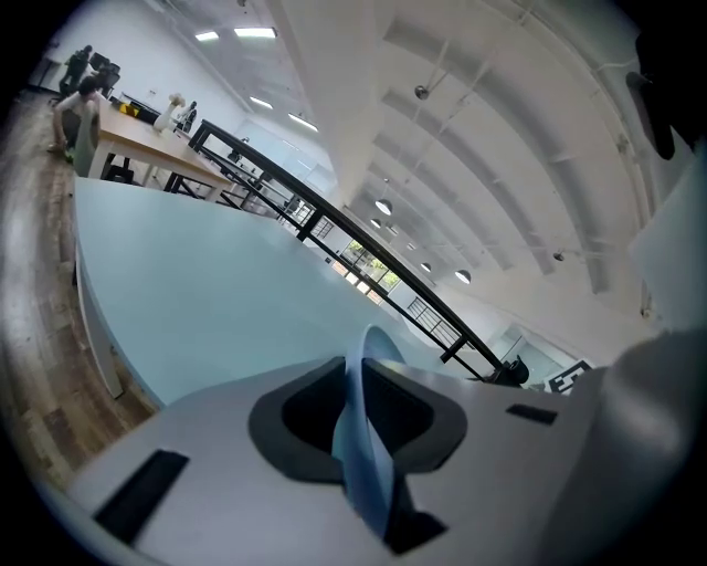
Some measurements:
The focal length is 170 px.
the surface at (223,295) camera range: 20 cm.
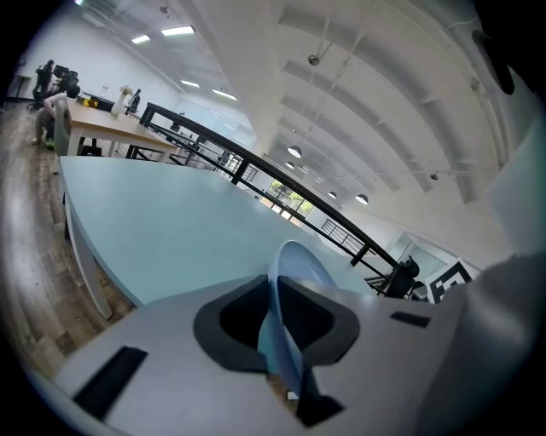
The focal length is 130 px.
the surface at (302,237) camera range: 70 cm.
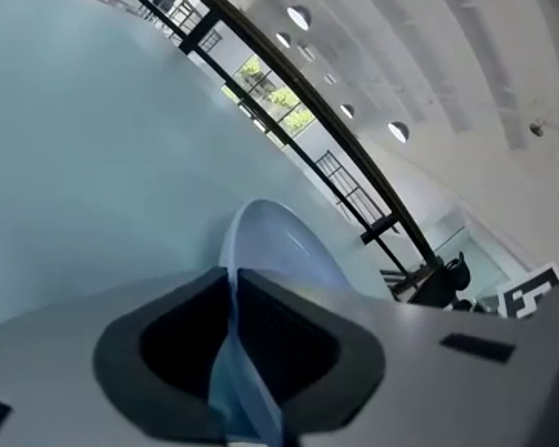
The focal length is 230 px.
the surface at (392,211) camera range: 132 cm.
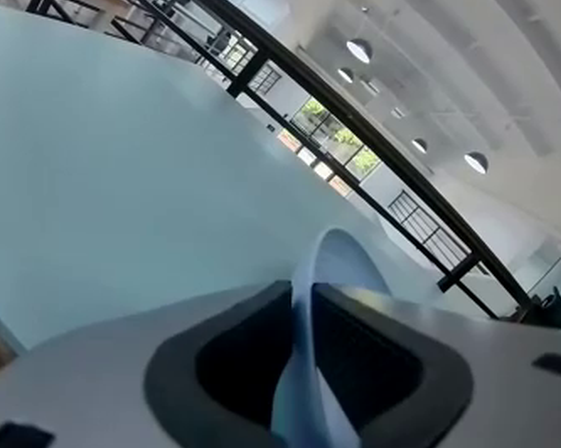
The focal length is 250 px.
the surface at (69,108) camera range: 20 cm.
